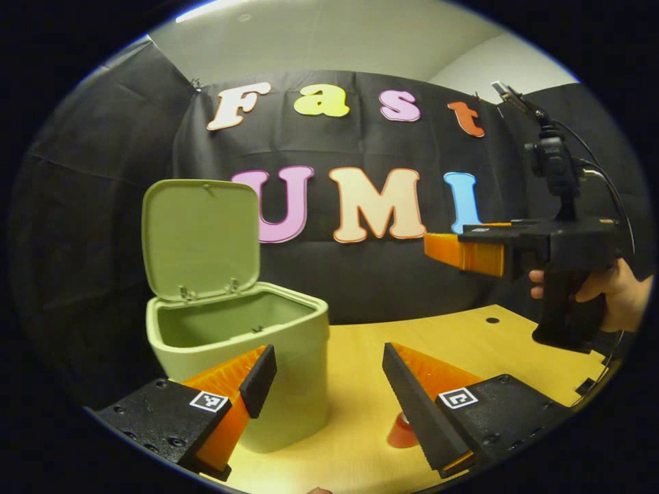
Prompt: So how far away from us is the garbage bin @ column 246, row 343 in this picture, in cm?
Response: 16.0 cm.

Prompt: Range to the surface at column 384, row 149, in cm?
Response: 70.4 cm.

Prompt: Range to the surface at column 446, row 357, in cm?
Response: 41.5 cm.

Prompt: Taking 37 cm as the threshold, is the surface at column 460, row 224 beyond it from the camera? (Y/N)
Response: Y.

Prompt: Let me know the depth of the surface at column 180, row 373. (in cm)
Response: 11.8 cm.

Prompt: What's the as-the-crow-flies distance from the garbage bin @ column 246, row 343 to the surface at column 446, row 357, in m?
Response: 0.492 m.

